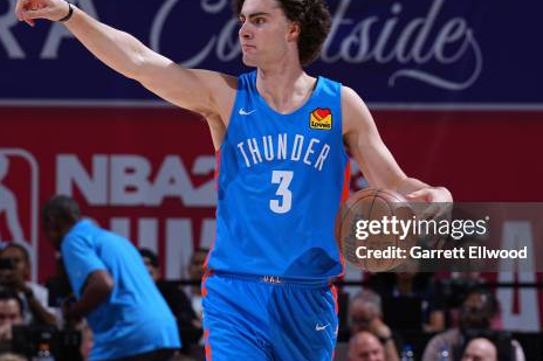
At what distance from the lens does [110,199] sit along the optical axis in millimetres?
20070

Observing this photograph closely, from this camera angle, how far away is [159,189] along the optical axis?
66.1 feet

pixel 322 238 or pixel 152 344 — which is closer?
pixel 322 238

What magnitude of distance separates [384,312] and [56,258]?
3.14 m

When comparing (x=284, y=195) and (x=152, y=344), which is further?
(x=152, y=344)

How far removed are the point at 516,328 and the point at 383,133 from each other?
6.18ft

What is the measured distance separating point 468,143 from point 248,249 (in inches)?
430

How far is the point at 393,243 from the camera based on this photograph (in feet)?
30.9

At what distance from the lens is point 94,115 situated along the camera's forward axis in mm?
20187

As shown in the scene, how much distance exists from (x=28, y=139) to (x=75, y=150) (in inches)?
15.6

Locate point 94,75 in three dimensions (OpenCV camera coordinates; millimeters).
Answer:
(-1427, -848, 20225)

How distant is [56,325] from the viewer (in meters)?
17.6

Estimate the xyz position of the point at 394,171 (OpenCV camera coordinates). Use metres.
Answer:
(0.48, -0.04, 9.79)

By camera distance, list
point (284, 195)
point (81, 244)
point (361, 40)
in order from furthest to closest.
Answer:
point (361, 40) → point (81, 244) → point (284, 195)

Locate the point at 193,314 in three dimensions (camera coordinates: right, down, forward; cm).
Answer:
(-57, 98, 1832)

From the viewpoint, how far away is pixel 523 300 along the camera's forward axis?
20002 millimetres

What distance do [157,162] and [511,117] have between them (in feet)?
9.48

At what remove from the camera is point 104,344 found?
1641 cm

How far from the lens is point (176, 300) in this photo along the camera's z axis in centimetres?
1838

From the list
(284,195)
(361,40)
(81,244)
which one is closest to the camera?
(284,195)

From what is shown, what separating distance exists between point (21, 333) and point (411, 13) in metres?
5.24

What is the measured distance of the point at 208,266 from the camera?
974 centimetres

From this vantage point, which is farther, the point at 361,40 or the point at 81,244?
the point at 361,40
